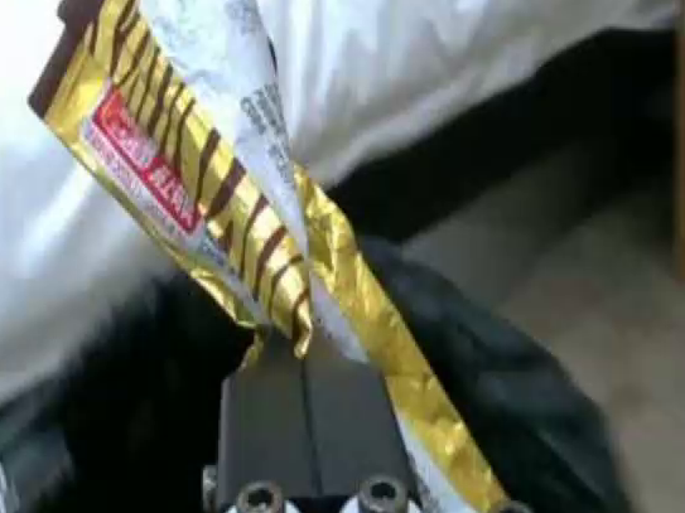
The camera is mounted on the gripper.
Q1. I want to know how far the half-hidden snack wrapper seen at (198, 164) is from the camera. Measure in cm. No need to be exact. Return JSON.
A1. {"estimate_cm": 14}

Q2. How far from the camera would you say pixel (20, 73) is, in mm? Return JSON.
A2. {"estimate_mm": 529}

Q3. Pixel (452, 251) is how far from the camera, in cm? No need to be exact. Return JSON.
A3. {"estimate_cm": 92}

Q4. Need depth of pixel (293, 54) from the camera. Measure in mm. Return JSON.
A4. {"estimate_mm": 643}

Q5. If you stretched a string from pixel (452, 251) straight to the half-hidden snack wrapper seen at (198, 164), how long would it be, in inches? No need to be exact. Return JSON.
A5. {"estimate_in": 31}

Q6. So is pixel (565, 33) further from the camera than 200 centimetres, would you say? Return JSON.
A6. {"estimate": false}

